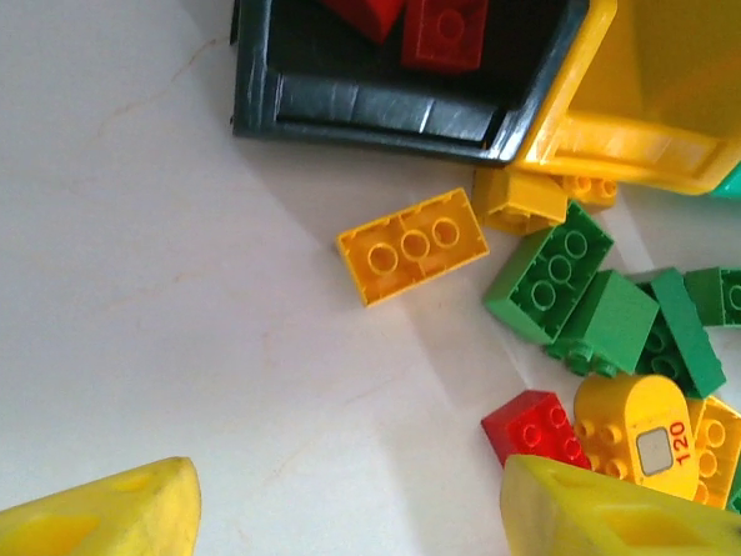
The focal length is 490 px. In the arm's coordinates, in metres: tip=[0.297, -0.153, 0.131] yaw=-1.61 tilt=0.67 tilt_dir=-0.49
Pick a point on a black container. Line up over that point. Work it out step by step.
Black container: at (314, 80)
Going straight down, the gripper lands at: (259, 422)
Offset right in the picture: about 0.011 m
Offset up in the picture: about 0.125 m
Picture right, in the arm's axes = (cos(yaw), sin(yaw)) = (cos(-1.61), sin(-1.61)) = (-0.039, -0.999)
Picture up, in the arm's axes = (-sin(yaw), cos(yaw)) = (0.999, -0.039)
Move = offset right * picture right + offset up * picture up = 0.011 * (-0.039, -0.999) + 0.125 * (0.999, -0.039) = (0.124, -0.016) m
Target = tip + move = (0.297, -0.153) + (0.124, -0.016) = (0.421, -0.169) m
Distance to move = sqrt(0.124^2 + (-0.016)^2) = 0.125 m
Already lined up (within 0.02 m)? 0.125 >= 0.02, so no
